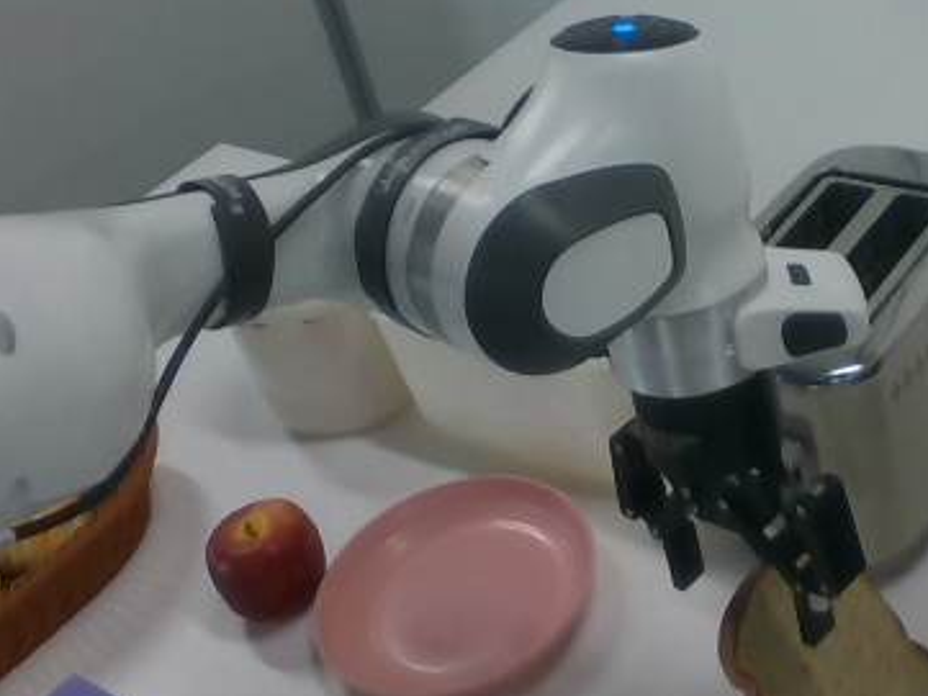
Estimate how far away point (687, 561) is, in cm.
88.7
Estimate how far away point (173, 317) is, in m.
0.66
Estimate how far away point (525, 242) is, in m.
0.65
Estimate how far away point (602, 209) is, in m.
0.66
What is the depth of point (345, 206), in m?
0.72
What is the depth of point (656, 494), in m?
0.89
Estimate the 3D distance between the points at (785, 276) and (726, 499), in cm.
12.5
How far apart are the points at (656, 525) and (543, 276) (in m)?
0.27
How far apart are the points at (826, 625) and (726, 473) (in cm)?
11.0
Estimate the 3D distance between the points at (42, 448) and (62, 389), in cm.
2.1
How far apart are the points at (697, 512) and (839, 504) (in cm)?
8.7
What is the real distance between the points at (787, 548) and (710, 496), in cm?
4.8
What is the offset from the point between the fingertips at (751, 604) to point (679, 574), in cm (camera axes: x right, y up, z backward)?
-3.9, 1.3, -1.9
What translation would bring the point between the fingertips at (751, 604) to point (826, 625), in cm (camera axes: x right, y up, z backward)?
3.5, 0.0, 4.6
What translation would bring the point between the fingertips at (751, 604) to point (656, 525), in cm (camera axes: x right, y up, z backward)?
-5.3, 4.4, -0.4
